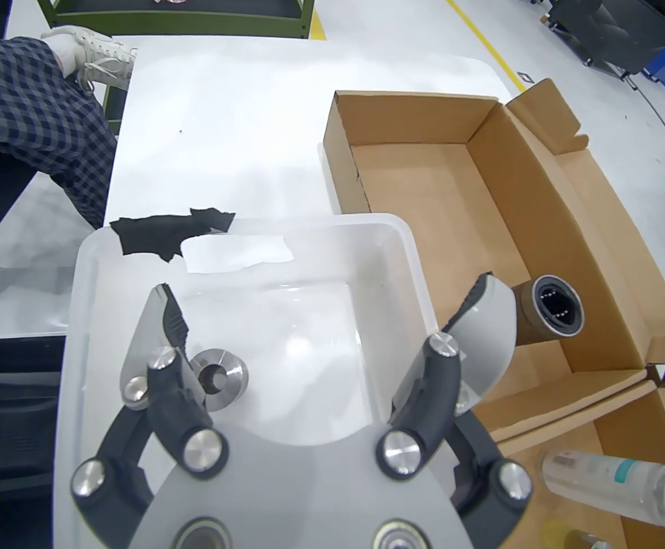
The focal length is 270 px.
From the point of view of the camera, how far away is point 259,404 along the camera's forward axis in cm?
21.0

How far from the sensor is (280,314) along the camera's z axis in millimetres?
239

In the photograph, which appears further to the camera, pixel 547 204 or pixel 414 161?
pixel 414 161

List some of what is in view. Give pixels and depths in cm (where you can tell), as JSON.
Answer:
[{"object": "dark cylindrical bearing", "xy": [547, 313], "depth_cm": 20.6}, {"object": "clear plastic bin", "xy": [407, 251]}, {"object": "small metal stud", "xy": [582, 545]}, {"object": "small bottle", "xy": [606, 479]}]

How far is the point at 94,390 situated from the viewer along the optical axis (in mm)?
126

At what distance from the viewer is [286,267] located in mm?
219

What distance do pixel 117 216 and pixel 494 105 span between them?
1.451 ft

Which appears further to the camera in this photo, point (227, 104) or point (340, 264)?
point (227, 104)

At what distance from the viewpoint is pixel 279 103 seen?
0.33 m

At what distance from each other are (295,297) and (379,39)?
2.11m

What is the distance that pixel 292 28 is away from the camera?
68.1 cm

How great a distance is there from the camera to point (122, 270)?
0.17m

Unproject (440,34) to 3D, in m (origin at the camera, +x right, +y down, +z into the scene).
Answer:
(0.809, -1.783, 1.873)

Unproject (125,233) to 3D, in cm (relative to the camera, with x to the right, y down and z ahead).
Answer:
(-11.8, -2.3, 14.0)

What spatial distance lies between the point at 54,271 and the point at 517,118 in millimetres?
767

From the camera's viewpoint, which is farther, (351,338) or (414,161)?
(414,161)

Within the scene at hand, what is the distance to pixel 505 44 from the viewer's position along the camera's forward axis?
209.3cm

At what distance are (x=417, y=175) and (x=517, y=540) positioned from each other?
0.37 metres
